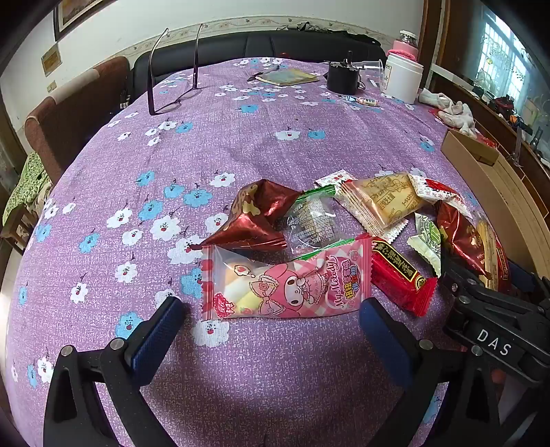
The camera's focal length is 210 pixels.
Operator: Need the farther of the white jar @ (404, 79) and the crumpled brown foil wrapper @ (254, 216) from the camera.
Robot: The white jar
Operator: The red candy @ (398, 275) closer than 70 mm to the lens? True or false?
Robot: False
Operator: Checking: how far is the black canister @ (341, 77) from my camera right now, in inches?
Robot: Approximately 11.0 in
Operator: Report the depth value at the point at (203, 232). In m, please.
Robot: Approximately 0.139 m
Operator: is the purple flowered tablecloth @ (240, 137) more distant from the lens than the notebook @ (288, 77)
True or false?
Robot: False
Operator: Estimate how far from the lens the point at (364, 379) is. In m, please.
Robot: Approximately 0.087 m
